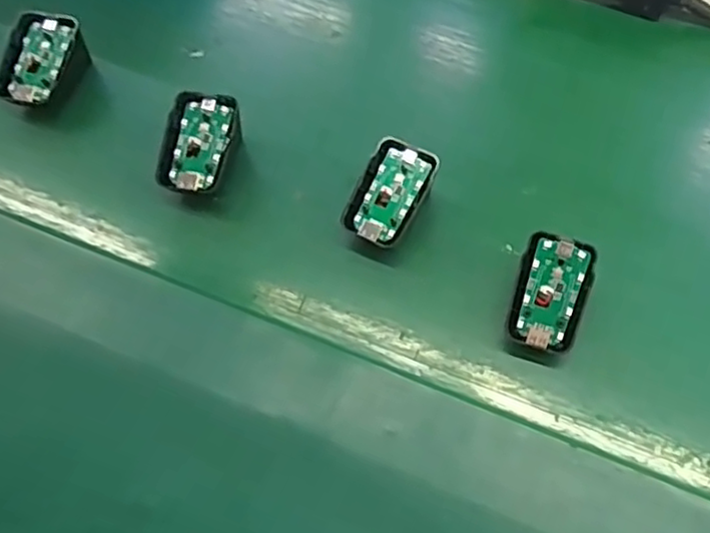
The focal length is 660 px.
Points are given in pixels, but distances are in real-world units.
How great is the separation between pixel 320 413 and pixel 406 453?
0.063 m

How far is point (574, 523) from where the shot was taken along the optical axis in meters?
0.344

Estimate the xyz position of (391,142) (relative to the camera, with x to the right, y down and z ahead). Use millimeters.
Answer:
(27, -83, 439)

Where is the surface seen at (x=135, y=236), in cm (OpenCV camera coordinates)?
(-13.8, -2.1, 46.8)

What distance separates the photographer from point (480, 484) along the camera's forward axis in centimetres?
35.7

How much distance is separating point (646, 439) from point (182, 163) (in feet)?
1.131

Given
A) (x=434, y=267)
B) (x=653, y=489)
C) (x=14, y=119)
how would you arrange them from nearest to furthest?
1. (x=653, y=489)
2. (x=434, y=267)
3. (x=14, y=119)

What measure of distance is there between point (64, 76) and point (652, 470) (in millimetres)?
485

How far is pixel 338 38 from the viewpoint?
54.2 centimetres

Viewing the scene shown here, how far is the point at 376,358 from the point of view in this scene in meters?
0.407

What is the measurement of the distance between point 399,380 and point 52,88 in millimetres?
335

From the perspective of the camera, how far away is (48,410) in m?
0.459

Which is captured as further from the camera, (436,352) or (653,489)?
(436,352)

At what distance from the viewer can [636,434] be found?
0.367 m

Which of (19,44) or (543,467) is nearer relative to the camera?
(543,467)

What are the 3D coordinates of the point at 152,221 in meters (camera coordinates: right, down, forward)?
(-0.131, -0.031, 0.478)

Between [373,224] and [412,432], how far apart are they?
5.27 inches

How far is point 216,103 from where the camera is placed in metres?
0.468

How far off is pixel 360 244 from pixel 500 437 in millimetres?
154

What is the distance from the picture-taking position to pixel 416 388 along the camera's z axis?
1.265 feet

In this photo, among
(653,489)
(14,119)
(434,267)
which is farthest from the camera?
(14,119)

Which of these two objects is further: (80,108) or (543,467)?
(80,108)

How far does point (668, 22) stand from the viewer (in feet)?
1.820
